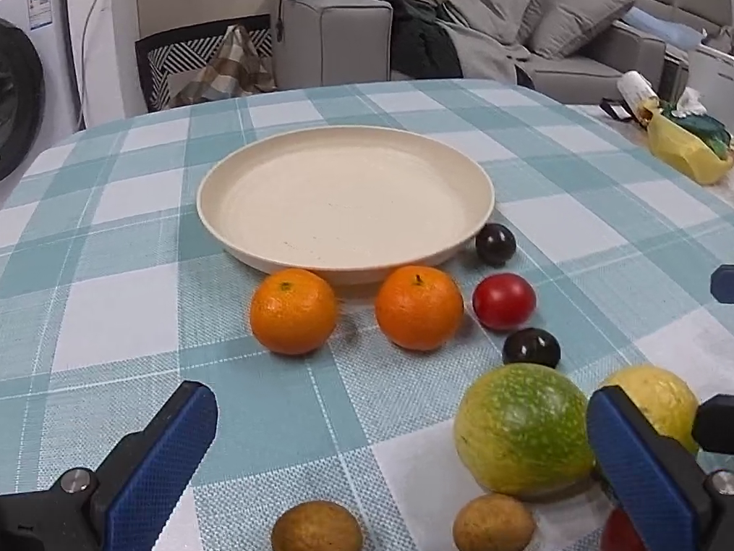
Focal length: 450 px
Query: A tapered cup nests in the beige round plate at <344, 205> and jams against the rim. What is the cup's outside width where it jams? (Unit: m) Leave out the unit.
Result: 0.19
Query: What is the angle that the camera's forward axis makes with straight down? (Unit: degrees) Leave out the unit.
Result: 51
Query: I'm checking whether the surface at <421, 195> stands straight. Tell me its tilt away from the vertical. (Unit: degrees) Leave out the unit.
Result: 88
